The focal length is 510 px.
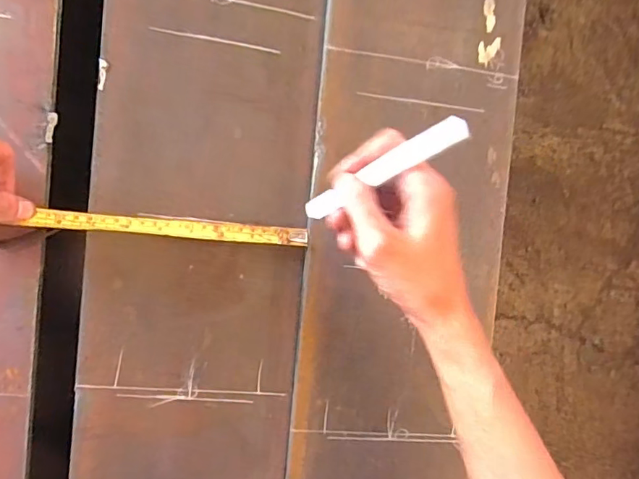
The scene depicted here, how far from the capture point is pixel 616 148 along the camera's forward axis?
5.258 ft

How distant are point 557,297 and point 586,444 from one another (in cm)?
45.7

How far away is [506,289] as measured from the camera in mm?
1507

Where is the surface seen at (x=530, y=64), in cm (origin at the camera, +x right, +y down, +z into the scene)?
(59.8, -49.3, 156.2)

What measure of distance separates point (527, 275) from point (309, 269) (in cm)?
125.4

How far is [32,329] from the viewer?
1.269 feet

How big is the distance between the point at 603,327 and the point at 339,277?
144.8 cm

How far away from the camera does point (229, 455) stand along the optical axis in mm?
425

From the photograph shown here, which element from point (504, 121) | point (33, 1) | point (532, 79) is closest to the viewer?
point (33, 1)

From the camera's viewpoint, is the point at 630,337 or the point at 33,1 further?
the point at 630,337

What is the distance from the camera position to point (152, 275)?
410mm

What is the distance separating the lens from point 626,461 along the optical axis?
1.604 meters

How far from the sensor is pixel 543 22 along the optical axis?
5.081ft

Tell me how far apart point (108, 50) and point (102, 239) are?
151mm

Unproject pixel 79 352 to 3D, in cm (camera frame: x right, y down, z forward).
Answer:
(-19.7, 9.2, 39.4)

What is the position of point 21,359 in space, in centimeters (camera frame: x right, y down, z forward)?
(-24.1, 9.8, 38.4)

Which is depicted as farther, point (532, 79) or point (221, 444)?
point (532, 79)

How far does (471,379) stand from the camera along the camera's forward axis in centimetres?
32.4

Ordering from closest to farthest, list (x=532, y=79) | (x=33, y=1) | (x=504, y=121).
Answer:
(x=33, y=1)
(x=504, y=121)
(x=532, y=79)

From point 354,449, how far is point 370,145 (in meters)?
0.269

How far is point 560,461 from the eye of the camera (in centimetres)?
152.7

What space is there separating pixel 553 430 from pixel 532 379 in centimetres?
15.6

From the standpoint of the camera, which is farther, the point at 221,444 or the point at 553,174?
the point at 553,174
